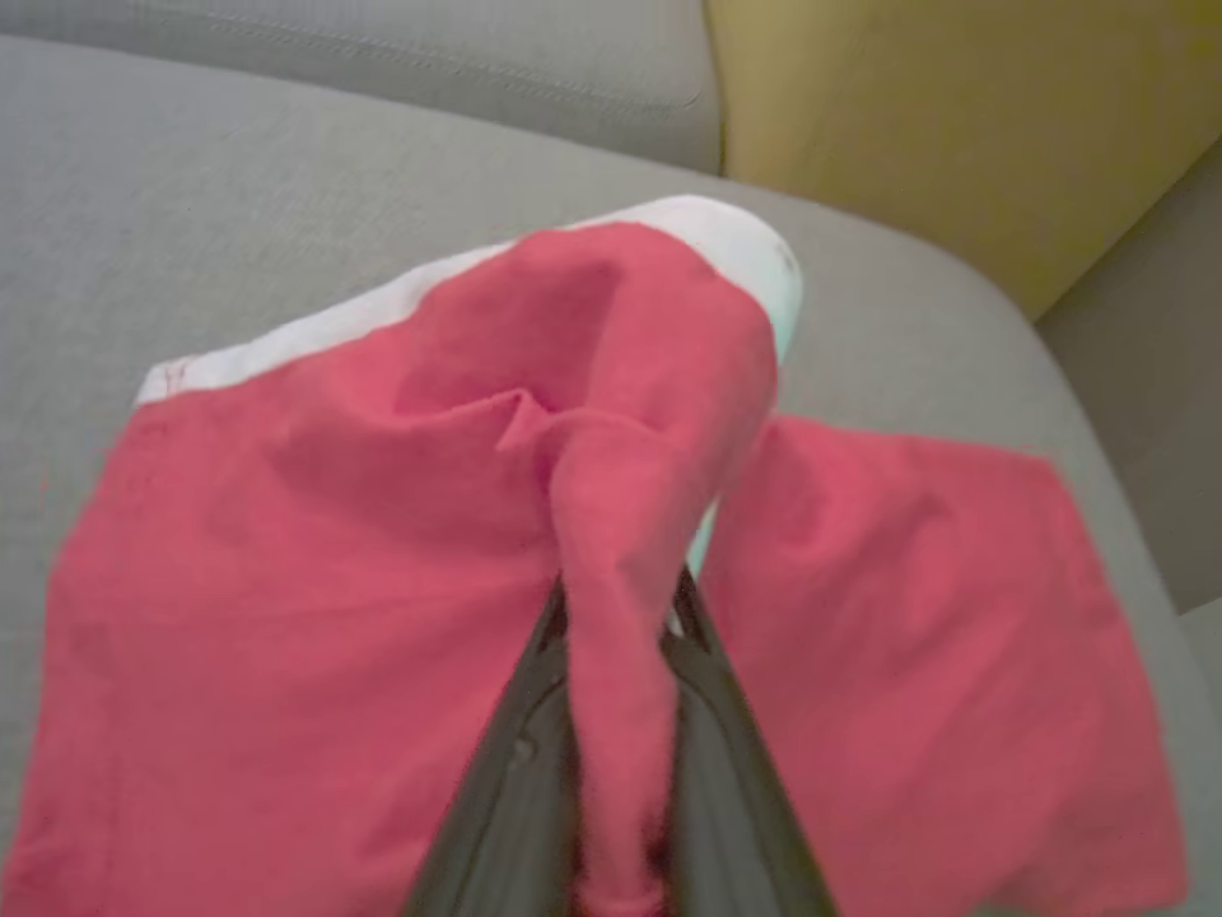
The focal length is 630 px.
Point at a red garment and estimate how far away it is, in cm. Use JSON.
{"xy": [357, 492], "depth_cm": 13.3}
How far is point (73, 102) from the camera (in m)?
0.258
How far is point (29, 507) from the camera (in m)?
0.163
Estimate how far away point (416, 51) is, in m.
0.426
